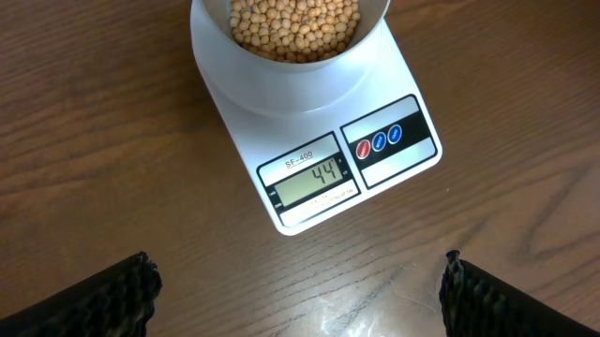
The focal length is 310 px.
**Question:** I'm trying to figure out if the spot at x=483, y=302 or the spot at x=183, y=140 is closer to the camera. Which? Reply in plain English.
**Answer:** The spot at x=483, y=302 is closer to the camera.

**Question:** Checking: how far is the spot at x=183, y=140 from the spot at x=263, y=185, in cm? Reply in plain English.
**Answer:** approx 8.0cm

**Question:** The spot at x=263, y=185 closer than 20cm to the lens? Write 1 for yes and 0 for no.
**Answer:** 0

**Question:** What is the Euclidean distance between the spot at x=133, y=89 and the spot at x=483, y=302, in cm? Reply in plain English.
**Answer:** Estimated: 27.5cm.

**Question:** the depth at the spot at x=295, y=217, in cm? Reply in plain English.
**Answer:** 24.0cm from the camera.

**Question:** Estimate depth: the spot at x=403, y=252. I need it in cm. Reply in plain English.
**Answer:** Around 26.1cm.

